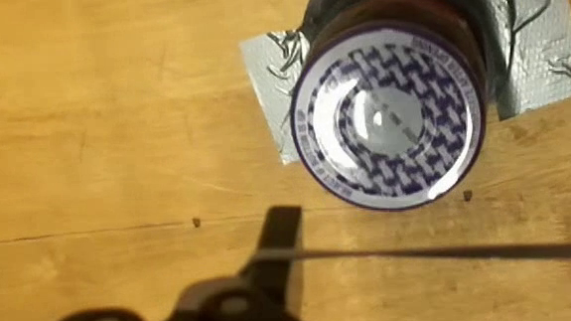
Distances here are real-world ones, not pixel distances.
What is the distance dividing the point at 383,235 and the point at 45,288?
0.684 ft

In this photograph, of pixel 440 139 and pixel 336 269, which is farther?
pixel 336 269

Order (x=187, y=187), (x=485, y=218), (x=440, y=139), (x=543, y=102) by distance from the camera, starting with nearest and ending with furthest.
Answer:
(x=440, y=139) < (x=543, y=102) < (x=485, y=218) < (x=187, y=187)

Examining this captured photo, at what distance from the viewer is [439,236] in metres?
0.402

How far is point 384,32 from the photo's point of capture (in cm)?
23.0

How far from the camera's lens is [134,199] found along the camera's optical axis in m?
0.429

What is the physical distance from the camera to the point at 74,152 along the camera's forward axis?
0.426 metres

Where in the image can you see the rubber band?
[516, 252]

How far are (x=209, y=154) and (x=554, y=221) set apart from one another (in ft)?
0.633

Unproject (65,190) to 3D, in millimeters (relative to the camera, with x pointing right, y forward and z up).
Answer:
(-125, 435, -17)

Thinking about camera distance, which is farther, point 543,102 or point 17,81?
point 17,81

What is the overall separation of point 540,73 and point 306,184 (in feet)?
0.457

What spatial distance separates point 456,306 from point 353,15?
22.6 centimetres

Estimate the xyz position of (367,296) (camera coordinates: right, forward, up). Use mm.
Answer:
(49, 426, -79)

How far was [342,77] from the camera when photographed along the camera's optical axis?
0.237 meters

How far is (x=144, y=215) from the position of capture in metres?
0.431

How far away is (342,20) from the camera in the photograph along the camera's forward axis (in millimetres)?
252

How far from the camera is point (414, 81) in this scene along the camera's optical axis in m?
0.234
